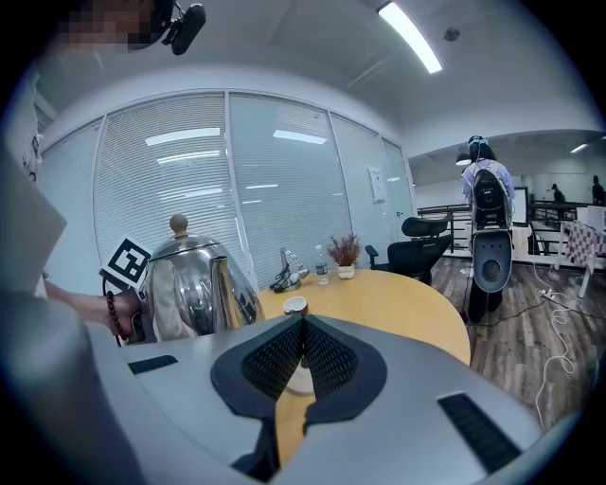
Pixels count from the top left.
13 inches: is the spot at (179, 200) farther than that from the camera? Yes.
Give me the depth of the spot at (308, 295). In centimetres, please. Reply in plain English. The z-distance from the camera to the spot at (308, 295) is 72.9 centimetres.
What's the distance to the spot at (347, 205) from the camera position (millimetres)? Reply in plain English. The distance between the lens and the spot at (347, 205) is 1449 millimetres.
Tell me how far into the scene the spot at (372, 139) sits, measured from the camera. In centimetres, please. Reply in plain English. The range from the camera to the spot at (372, 139) is 176.5 centimetres.
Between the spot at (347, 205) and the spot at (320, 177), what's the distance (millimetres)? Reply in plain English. The distance of the spot at (347, 205) from the spot at (320, 177) is about 409 millimetres.
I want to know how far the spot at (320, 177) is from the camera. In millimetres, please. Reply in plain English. The spot at (320, 177) sits 1268 millimetres from the camera.
